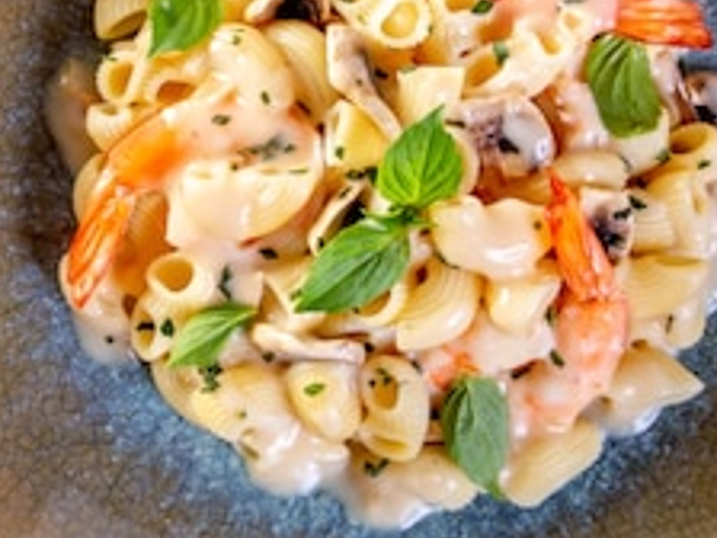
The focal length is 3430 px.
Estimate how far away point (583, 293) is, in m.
0.79
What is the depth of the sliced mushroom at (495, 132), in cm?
78.6
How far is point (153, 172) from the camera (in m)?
0.79
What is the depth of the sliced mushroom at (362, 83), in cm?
78.9
